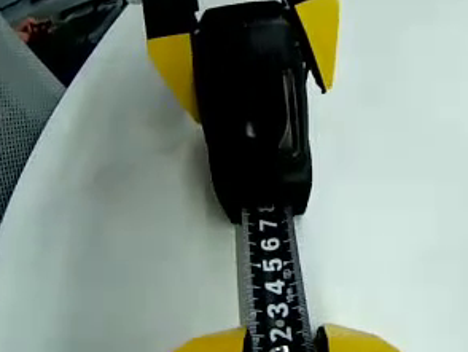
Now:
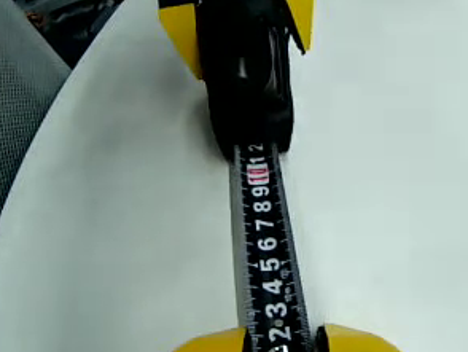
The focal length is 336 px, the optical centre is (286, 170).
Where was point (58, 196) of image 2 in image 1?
[48, 240]
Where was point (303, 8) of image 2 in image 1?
[325, 41]
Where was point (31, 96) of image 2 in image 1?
[23, 117]
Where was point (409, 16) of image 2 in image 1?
[434, 31]
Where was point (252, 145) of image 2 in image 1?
[261, 197]
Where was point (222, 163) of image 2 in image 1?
[226, 214]
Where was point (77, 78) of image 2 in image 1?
[73, 95]
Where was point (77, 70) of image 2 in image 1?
[73, 87]
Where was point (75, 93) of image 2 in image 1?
[72, 110]
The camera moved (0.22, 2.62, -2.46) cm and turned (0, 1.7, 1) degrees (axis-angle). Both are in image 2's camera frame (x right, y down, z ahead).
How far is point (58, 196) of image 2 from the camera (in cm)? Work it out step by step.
Match in image 1: (48, 240)
Lens distortion: too large to triangulate
Depth ≈ 17.5 cm
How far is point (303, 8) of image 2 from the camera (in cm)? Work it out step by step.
Match in image 1: (325, 41)
Lens distortion: too large to triangulate
Depth ≈ 17.2 cm
